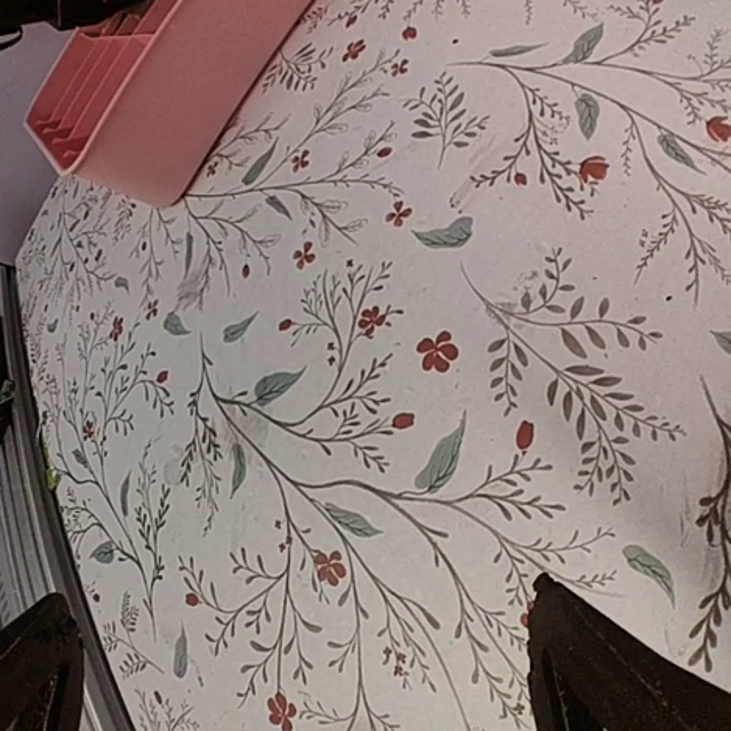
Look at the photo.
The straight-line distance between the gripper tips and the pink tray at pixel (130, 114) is 311 mm.
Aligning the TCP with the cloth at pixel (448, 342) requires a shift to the right.
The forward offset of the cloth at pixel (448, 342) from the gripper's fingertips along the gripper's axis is 117 mm.
